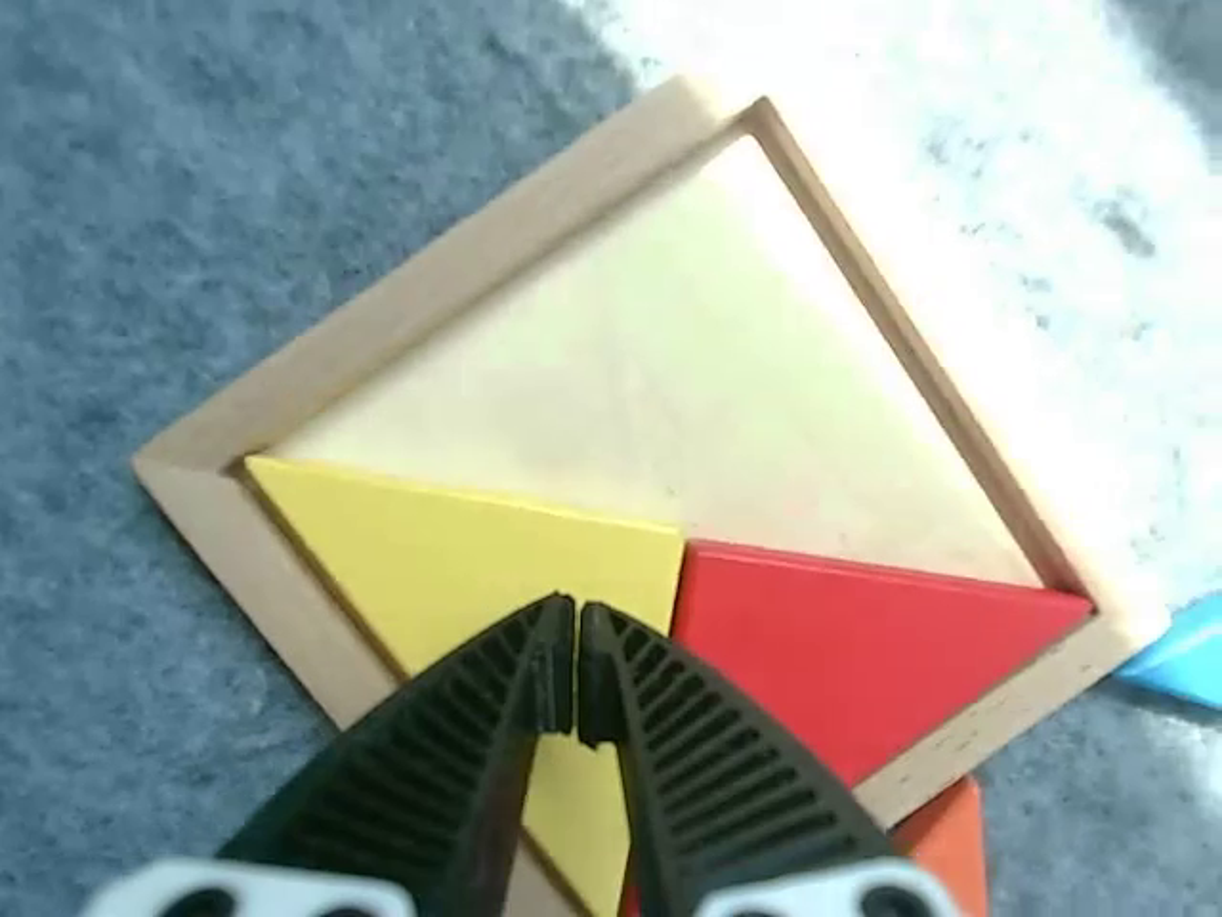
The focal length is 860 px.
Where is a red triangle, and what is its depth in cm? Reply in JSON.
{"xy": [842, 639], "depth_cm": 14.0}
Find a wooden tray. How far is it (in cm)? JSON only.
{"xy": [413, 293], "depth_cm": 13.2}
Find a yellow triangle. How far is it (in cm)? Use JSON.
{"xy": [451, 556], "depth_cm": 13.4}
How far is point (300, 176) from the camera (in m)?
0.14
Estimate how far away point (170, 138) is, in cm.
13.4
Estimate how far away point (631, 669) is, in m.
0.11
